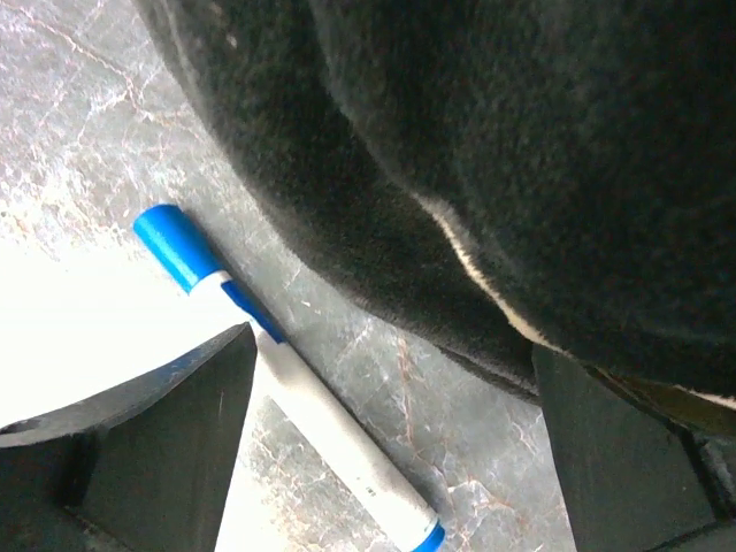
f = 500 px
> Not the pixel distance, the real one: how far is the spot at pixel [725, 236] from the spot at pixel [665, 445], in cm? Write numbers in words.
four centimetres
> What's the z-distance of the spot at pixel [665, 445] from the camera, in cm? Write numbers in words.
seven centimetres
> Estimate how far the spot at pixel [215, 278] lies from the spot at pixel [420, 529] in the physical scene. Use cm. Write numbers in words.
ten centimetres
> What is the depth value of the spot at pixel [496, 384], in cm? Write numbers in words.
seventeen centimetres
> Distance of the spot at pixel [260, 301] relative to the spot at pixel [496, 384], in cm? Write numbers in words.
nine centimetres
